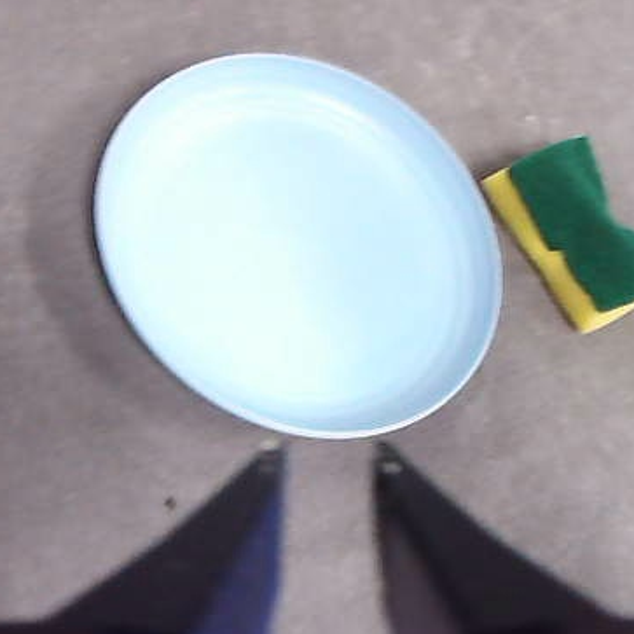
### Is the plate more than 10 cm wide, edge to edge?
Yes.

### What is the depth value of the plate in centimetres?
It's about 39.4 cm away.

